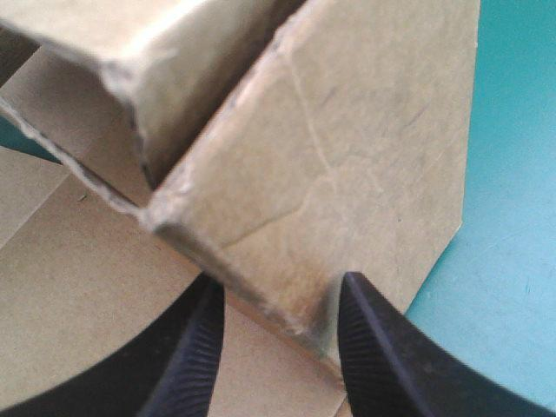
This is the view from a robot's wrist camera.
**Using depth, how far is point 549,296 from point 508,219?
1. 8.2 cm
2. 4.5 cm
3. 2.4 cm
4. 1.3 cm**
2

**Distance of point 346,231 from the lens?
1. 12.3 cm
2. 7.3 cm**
1

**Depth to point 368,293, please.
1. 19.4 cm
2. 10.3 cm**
2

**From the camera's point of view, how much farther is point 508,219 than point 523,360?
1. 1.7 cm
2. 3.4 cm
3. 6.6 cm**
2

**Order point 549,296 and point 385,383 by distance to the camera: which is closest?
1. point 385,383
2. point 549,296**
1

